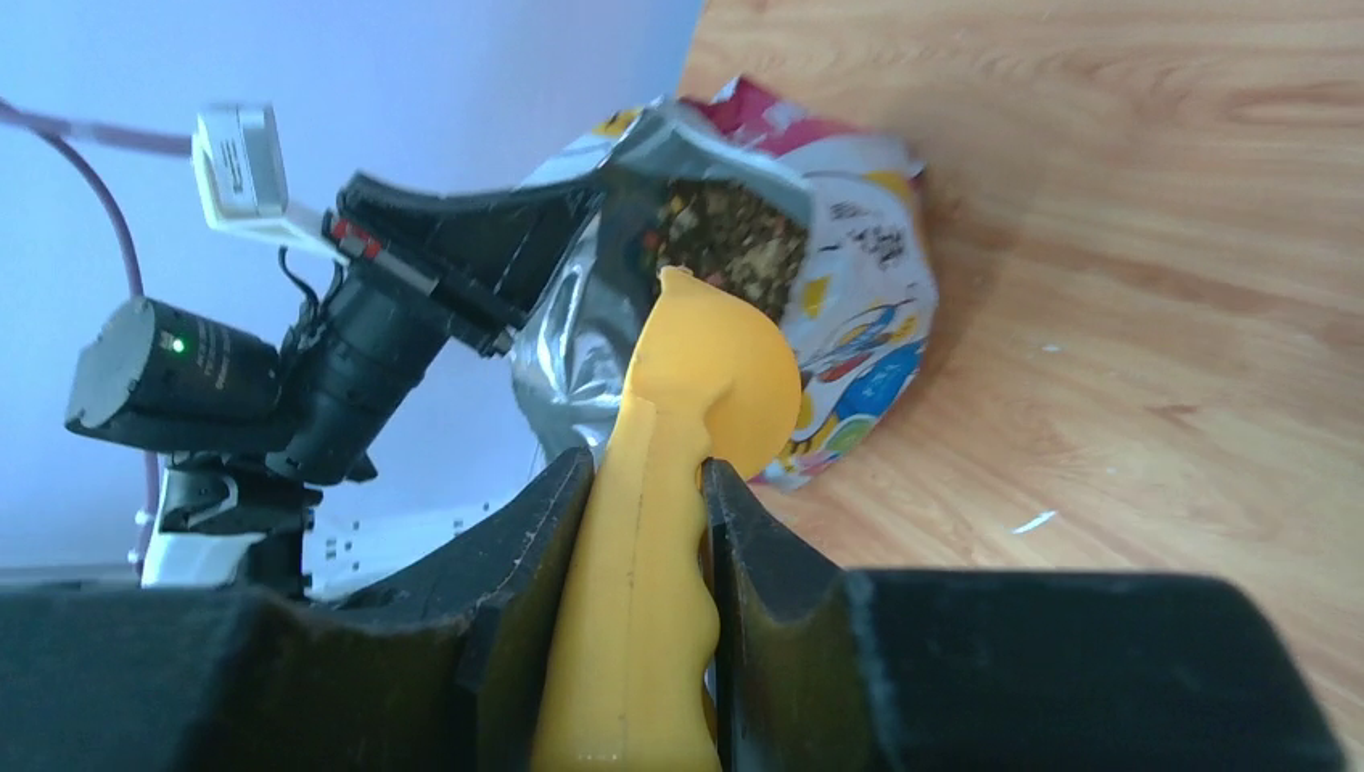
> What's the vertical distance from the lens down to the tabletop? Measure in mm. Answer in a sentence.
The camera is at 425 mm.
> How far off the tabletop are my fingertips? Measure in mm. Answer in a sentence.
The drop is 340 mm.
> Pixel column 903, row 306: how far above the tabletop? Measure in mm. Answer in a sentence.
Its height is 90 mm.
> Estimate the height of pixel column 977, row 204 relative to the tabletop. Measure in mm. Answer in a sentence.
Its height is 0 mm.
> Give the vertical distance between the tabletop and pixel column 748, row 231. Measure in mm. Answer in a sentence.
It's 217 mm up.
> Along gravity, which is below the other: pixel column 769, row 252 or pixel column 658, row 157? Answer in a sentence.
It's pixel column 769, row 252.
